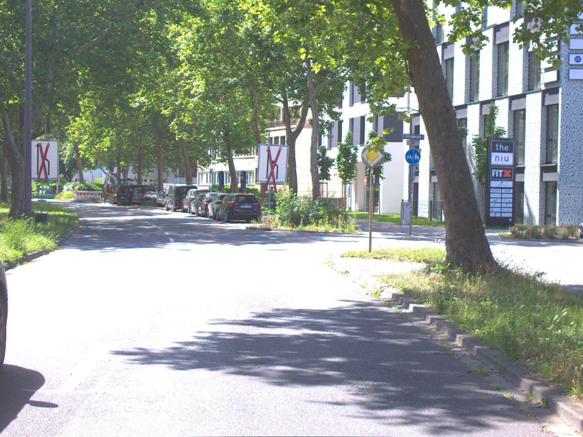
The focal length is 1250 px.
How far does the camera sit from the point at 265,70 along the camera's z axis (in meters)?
58.3

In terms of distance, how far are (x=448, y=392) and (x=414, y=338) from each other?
3.82 meters

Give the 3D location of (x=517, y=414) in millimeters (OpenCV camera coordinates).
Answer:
(1613, 1390, 8904)

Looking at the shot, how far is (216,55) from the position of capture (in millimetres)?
58948

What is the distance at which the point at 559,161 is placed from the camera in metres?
58.3

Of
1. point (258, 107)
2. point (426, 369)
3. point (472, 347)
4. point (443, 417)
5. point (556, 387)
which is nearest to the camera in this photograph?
point (443, 417)

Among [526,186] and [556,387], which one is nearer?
[556,387]

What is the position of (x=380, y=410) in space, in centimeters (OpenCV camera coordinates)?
(65, 140, 917)

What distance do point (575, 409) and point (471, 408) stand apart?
0.79 metres

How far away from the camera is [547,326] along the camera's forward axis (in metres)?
13.7

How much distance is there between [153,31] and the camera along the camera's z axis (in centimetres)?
5019

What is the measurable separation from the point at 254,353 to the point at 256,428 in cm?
407

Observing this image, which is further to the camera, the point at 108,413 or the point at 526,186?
the point at 526,186

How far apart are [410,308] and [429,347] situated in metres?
4.33

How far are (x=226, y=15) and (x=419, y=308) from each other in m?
47.1

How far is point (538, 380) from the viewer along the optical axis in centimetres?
1000

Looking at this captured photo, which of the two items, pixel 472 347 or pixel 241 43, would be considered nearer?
pixel 472 347

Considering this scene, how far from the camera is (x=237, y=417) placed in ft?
28.7

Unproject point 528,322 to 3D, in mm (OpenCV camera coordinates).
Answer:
(2656, 1151, 13983)

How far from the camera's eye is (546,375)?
33.4 feet

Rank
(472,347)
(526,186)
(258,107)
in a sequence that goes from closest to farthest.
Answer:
(472,347) < (526,186) < (258,107)

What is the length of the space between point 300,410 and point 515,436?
1616 mm

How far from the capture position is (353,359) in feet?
38.7
